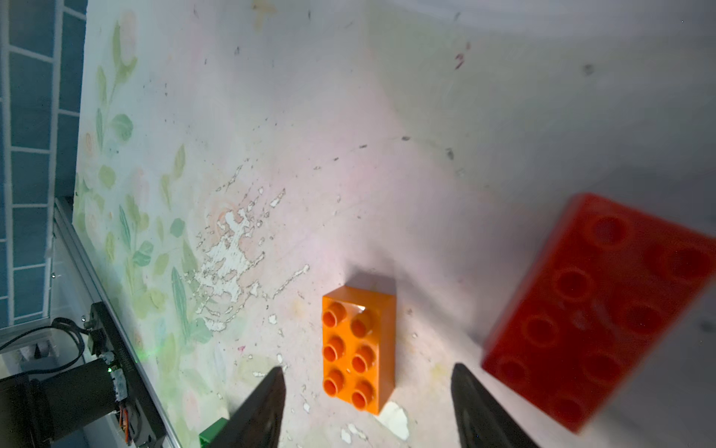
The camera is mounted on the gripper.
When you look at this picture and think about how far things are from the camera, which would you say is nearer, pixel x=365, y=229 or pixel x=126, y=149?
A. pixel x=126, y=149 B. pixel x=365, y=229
B. pixel x=365, y=229
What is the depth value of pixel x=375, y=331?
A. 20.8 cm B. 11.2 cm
B. 11.2 cm
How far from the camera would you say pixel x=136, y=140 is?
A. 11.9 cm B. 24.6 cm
B. 24.6 cm
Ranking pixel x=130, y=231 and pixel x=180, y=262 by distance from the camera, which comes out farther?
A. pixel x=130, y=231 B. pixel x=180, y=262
A. pixel x=130, y=231
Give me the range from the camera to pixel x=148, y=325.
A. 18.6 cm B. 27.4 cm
B. 27.4 cm
